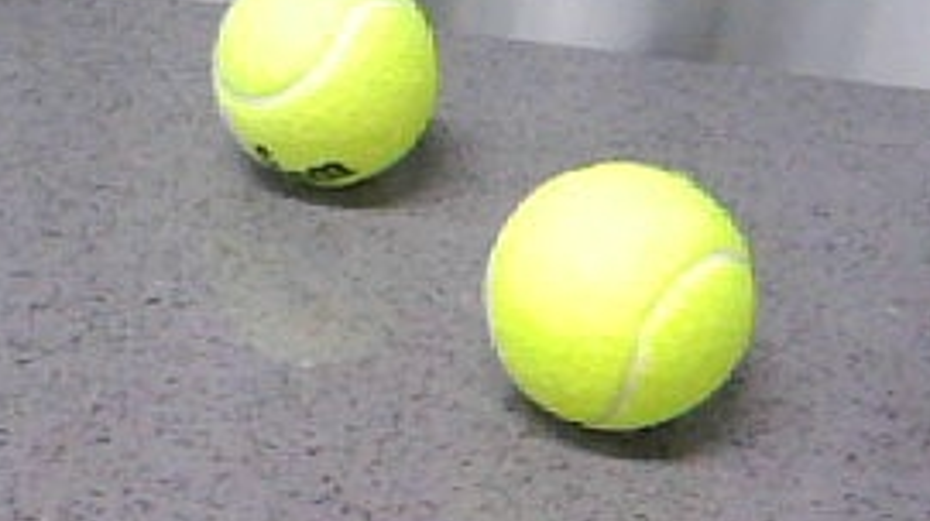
### How much jaw opening does the ball seen at (x=619, y=272) require?
approx. 6.3 centimeters

### How far from the camera would you say the ball seen at (x=619, y=272) is?
approx. 39.2 centimeters

